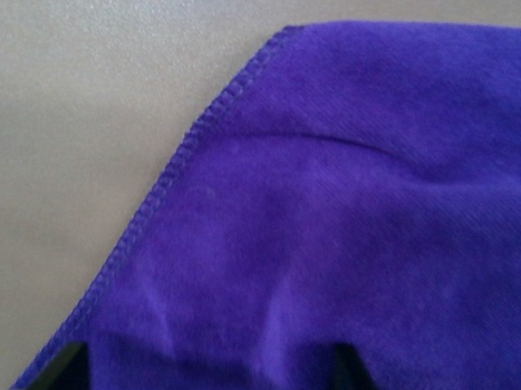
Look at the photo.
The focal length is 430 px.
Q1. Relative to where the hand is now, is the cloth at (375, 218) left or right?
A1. Right.

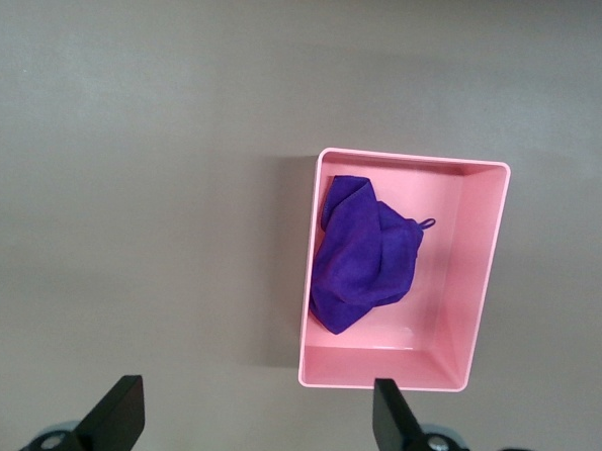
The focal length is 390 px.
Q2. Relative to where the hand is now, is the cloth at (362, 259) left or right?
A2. Right.

